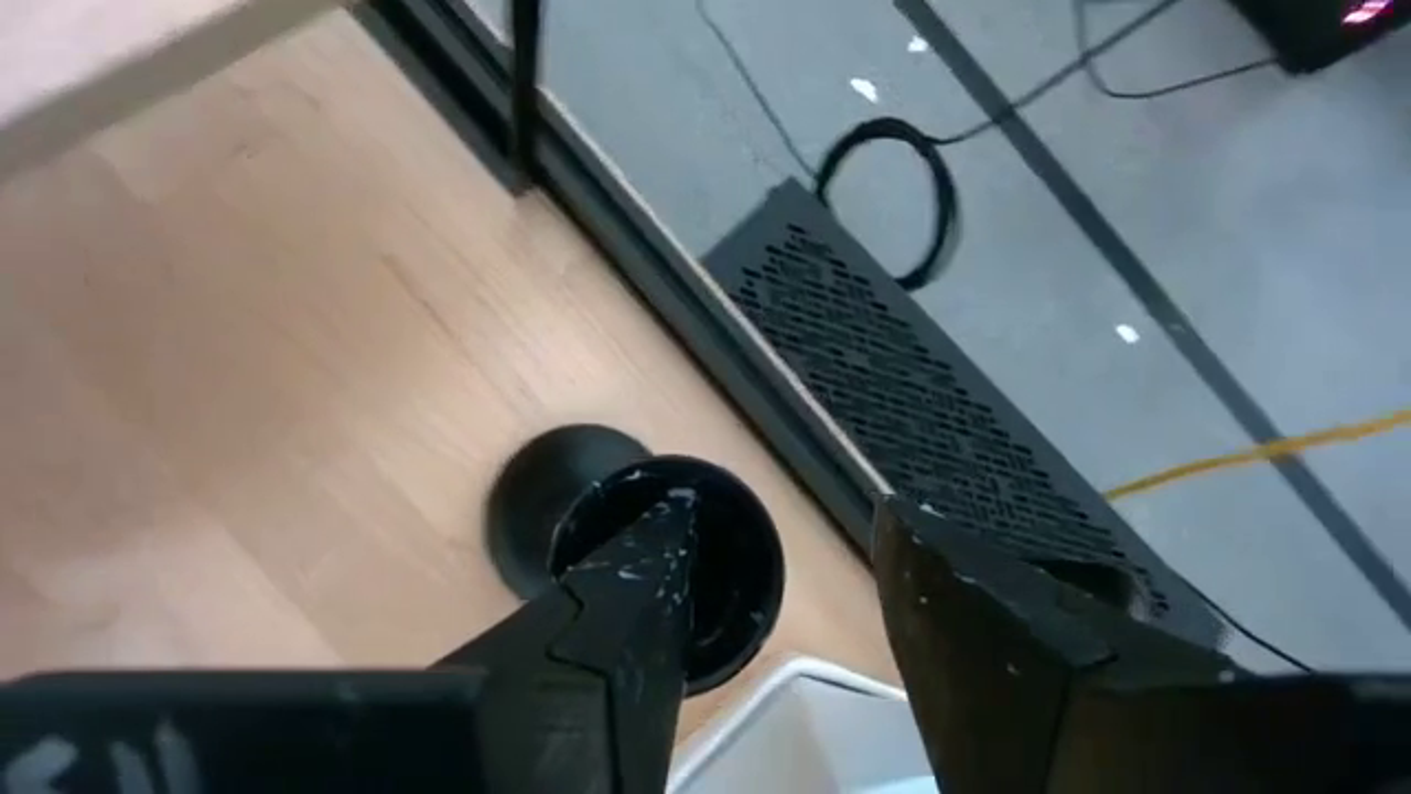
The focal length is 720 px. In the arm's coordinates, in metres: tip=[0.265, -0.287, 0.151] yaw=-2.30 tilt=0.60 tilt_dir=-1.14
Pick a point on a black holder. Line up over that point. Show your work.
Black holder: at (737, 570)
Where the gripper would land: (779, 524)
Gap right in the picture ~ -0.007 m
Gap up in the picture ~ -0.007 m
Picture right, in the arm's axes = (cos(yaw), sin(yaw)) = (cos(-2.30), sin(-2.30)) = (-0.666, -0.746)
Picture up, in the arm's axes = (-sin(yaw), cos(yaw)) = (0.746, -0.666)
Move = gap right * picture right + gap up * picture up = -0.007 * (-0.666, -0.746) + (-0.007) * (0.746, -0.666) = (-0.001, 0.010) m
Goal = tip + move = (0.265, -0.287) + (-0.001, 0.010) = (0.264, -0.277) m
Distance to move = sqrt((-0.001)**2 + 0.010**2) = 0.010 m
Lined up to begin with (within 0.02 m)? 0.010 < 0.02, so yes
